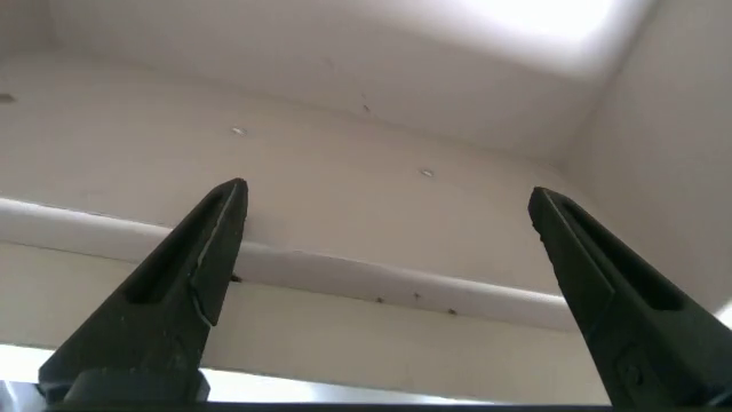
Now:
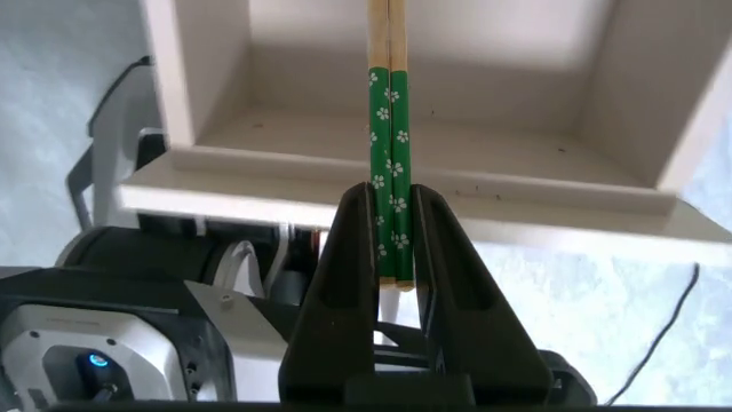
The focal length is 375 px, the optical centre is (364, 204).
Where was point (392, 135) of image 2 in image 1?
moved
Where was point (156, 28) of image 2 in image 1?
out of view
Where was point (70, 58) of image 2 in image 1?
out of view
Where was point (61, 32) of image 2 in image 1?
out of view
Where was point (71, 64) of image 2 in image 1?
out of view
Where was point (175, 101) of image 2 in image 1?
out of view
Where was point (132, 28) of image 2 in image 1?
out of view
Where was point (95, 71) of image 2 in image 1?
out of view
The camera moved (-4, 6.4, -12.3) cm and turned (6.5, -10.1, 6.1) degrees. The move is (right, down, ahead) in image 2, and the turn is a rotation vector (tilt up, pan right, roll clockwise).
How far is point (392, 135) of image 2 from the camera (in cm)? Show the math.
Match in image 1: it moved, so can't triangulate
Depth ≈ 12.5 cm
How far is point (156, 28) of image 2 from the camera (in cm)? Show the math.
Match in image 1: out of view, so can't triangulate
Depth ≈ 20.0 cm
